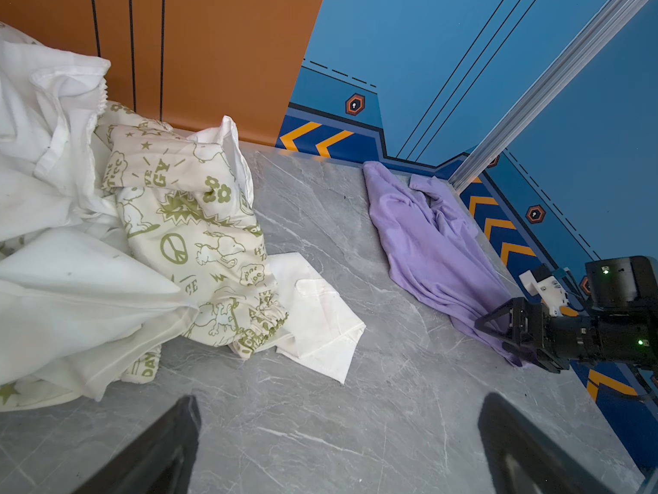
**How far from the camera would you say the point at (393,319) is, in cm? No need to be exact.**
46 centimeters.

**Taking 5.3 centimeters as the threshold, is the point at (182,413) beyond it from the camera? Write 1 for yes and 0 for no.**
1

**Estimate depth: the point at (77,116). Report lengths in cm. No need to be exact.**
27 centimeters.

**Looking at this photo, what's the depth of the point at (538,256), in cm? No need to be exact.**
71 centimeters.

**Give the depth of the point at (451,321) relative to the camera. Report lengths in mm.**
520 millimeters.

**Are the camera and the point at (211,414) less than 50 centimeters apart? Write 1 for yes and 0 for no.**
1

